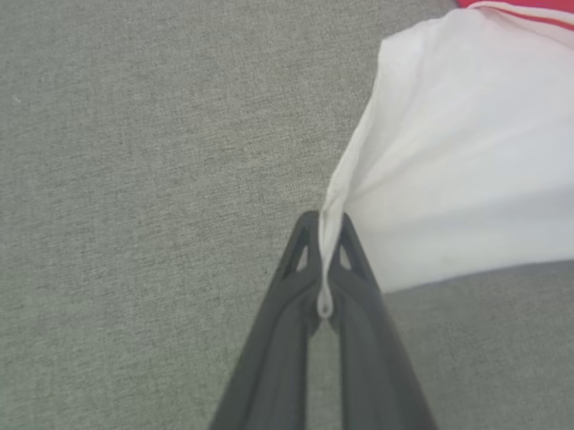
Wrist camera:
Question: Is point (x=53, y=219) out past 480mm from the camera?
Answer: Nope

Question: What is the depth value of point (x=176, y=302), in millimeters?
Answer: 173

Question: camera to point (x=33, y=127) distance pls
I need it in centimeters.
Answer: 20.9

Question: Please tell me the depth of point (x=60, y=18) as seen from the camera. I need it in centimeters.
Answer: 23.4

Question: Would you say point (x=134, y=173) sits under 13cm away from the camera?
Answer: Nope

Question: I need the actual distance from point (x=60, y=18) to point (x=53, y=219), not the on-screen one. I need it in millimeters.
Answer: 131

